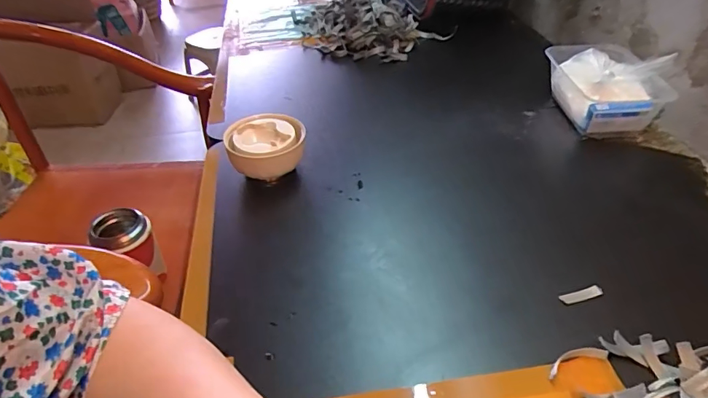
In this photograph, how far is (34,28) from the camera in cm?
87.4

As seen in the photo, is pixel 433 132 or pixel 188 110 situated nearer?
pixel 433 132

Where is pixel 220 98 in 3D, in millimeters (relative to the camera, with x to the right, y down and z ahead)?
(-194, -145, 676)

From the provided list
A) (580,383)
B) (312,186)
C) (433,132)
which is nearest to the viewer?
(580,383)

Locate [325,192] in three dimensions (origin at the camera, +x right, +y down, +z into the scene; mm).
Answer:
(-32, -8, 532)

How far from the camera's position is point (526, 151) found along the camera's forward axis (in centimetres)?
58.8

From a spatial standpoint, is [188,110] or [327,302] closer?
[327,302]

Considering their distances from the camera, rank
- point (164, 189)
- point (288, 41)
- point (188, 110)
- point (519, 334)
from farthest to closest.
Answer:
point (188, 110) → point (164, 189) → point (288, 41) → point (519, 334)

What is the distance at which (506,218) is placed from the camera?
0.490 metres

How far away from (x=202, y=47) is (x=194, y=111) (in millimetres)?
349

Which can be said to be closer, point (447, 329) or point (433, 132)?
point (447, 329)

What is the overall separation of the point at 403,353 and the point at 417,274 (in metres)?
0.082

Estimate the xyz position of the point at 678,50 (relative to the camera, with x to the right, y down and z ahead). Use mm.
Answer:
(410, -187, 590)

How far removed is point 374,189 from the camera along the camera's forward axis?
53.3 cm

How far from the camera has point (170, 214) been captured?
3.365 ft

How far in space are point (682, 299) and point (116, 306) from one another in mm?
455

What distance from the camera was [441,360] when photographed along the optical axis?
36.0 cm

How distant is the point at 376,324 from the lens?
38.9 centimetres

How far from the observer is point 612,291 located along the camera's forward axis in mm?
408

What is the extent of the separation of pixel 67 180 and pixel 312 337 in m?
0.936

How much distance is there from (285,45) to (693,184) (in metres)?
0.700

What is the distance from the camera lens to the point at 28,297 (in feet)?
0.933

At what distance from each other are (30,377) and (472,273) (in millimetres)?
337
